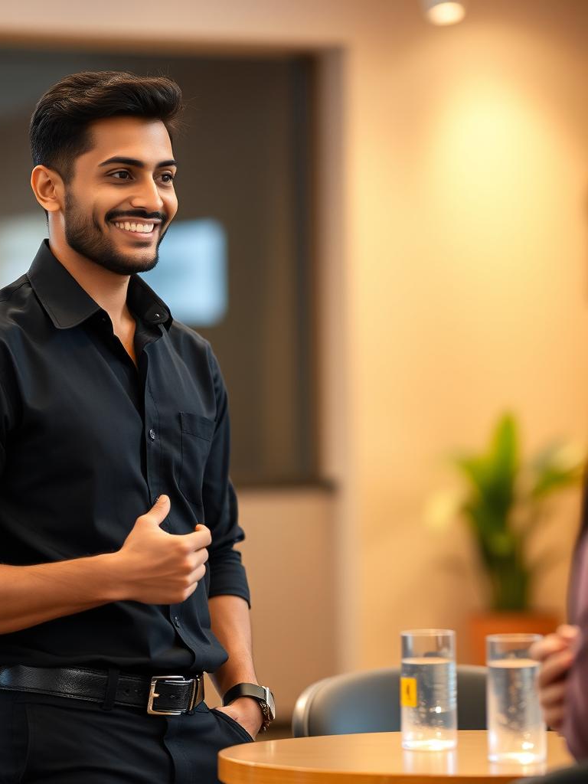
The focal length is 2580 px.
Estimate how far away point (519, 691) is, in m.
3.305
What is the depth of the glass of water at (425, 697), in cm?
353.1
